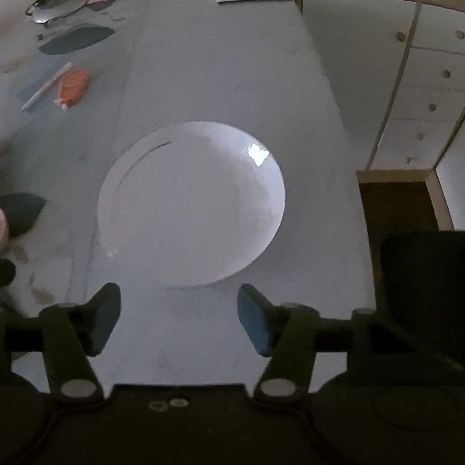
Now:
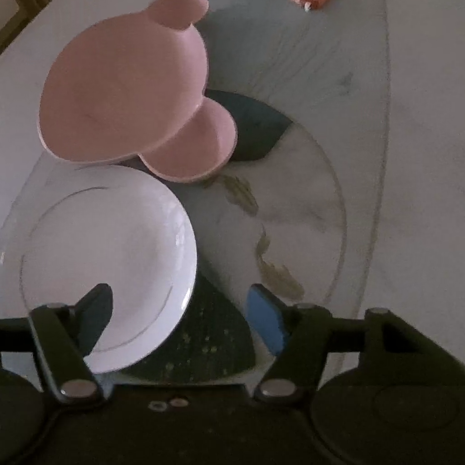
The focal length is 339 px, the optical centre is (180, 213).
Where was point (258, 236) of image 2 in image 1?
[29, 275]
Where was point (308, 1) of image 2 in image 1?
[64, 103]
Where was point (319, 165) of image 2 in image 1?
[59, 222]
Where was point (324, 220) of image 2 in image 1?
[62, 254]
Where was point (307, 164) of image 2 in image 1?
[53, 224]
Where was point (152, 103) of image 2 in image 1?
out of view
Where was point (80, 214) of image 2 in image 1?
out of view
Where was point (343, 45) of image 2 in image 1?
[85, 128]
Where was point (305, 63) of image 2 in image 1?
[58, 154]
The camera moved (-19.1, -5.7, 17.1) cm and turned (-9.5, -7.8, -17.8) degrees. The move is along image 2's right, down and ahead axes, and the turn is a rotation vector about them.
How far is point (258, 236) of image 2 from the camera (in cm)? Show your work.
Same point in image 1: (29, 275)
Lens distortion: too large to triangulate
Depth by eye ≈ 23.5 cm
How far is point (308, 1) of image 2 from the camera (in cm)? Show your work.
Same point in image 1: (64, 103)
Lens distortion: too large to triangulate
Depth by eye ≈ 31.7 cm
